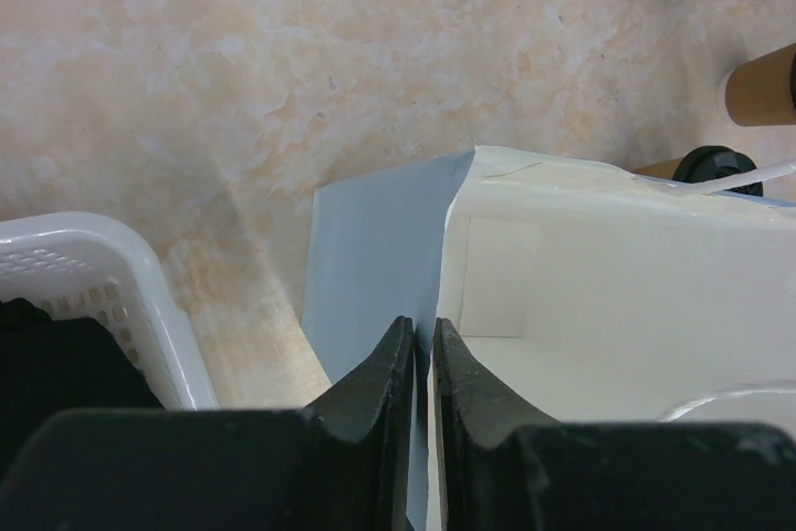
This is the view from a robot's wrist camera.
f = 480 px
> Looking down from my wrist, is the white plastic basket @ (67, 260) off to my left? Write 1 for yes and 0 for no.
1
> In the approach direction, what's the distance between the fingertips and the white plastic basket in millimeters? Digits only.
95
